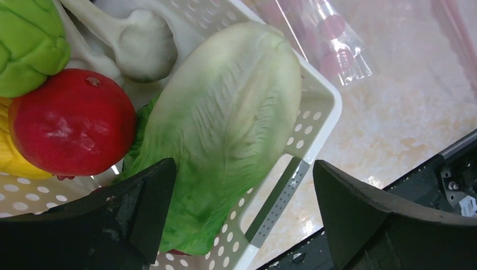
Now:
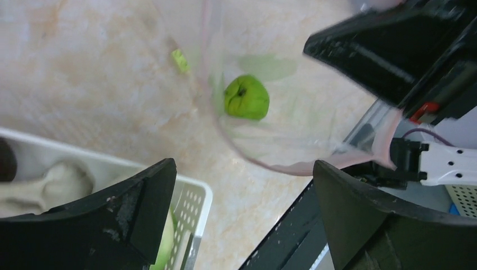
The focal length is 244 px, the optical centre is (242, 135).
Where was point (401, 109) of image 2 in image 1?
moved
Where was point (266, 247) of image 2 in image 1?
hidden
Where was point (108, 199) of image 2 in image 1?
on the gripper
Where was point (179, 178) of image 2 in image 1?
[307, 66]
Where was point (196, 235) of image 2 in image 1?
[306, 158]
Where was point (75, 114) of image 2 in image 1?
out of view
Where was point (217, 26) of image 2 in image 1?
out of view
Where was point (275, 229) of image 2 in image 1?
hidden
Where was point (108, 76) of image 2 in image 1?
out of view
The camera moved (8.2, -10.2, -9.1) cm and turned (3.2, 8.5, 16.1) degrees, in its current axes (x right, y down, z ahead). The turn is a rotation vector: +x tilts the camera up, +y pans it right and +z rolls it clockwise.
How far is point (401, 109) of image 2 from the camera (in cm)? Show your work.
In image 1: it moved, so can't triangulate
Depth ≈ 16.1 cm
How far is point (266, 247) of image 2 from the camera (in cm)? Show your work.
In image 1: hidden, so can't triangulate
Depth ≈ 43.0 cm
